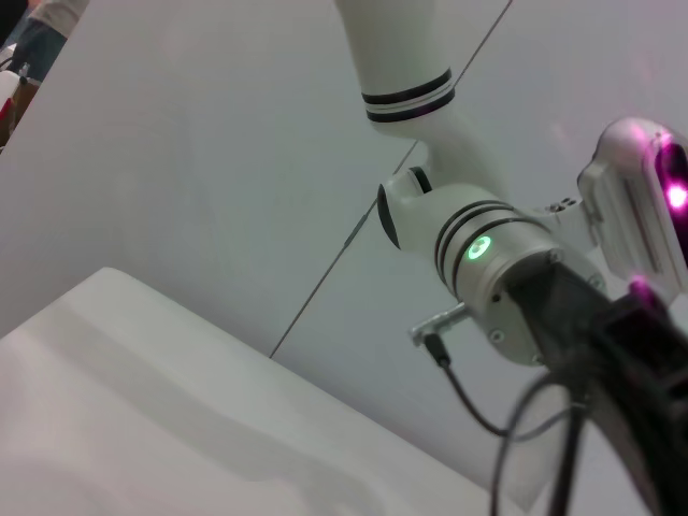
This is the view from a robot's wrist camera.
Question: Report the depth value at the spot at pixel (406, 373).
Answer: 0.816 metres

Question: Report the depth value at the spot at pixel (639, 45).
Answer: 0.767 metres

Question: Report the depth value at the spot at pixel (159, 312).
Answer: 0.688 metres

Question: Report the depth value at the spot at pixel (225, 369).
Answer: 0.660 metres

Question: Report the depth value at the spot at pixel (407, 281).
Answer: 0.799 metres

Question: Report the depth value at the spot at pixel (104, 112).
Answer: 0.753 metres

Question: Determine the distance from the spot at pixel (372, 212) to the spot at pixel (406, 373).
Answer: 0.208 metres

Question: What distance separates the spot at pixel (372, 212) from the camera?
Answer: 0.785 metres

